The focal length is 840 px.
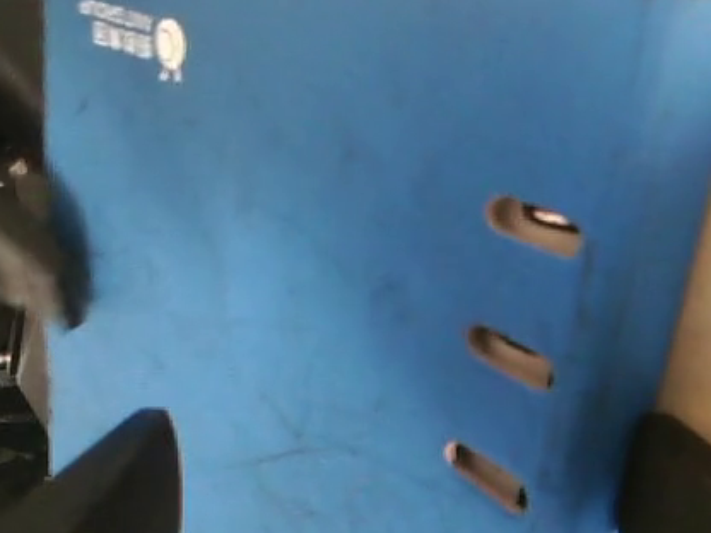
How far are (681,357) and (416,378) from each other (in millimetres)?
38

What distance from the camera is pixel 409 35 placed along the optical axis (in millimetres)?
115

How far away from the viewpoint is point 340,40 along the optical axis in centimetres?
12.5

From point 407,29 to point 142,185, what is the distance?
81mm

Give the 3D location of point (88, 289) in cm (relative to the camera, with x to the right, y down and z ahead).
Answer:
(-6.2, 0.5, 20.0)

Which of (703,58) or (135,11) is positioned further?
(135,11)

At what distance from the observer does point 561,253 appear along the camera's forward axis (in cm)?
10.4

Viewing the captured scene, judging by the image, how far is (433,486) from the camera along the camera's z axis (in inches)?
5.00

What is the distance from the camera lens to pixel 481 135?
10.9cm

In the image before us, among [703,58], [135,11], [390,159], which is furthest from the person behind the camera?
[135,11]

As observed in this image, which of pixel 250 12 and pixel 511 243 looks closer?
pixel 511 243

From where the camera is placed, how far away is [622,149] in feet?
0.313

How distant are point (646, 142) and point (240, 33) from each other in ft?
0.251

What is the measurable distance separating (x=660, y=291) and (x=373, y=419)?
0.050 meters

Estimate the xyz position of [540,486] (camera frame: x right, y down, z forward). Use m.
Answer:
(0.025, 0.029, 0.112)

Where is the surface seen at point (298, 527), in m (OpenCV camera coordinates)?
(-0.010, 0.047, 0.155)

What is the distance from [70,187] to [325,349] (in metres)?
0.090

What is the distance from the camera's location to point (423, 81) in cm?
11.5

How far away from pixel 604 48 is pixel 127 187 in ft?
0.379

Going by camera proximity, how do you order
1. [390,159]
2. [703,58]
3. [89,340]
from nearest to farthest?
[703,58] < [390,159] < [89,340]

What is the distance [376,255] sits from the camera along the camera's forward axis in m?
0.127

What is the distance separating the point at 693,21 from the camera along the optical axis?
91 millimetres

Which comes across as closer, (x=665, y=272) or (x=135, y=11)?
(x=665, y=272)
